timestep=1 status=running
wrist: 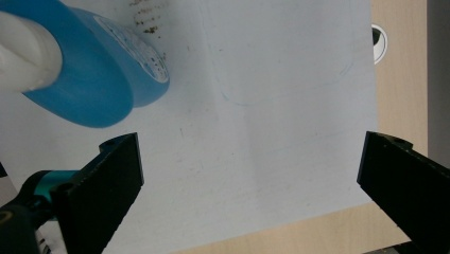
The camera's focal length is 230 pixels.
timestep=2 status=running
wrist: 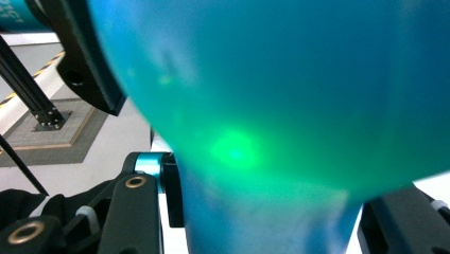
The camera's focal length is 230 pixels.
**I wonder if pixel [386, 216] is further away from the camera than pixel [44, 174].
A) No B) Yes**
A)

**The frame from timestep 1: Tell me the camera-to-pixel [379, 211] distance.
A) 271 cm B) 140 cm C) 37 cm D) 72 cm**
C)

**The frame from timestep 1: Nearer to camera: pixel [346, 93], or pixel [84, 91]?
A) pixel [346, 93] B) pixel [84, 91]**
B)

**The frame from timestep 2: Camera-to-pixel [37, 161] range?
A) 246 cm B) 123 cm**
B)

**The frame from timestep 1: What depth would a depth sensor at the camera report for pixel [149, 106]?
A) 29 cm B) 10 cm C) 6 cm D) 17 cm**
A)

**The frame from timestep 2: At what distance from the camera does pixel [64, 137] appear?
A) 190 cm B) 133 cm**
B)

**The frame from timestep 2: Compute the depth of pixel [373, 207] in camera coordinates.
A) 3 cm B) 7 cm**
B)

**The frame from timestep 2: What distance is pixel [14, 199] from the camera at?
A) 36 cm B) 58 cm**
A)

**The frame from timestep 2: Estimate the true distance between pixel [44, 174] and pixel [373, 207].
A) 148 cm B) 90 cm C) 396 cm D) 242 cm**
A)

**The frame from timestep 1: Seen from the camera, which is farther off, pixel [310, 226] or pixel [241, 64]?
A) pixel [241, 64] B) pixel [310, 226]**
B)

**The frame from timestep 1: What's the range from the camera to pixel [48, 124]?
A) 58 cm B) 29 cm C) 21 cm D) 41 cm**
B)

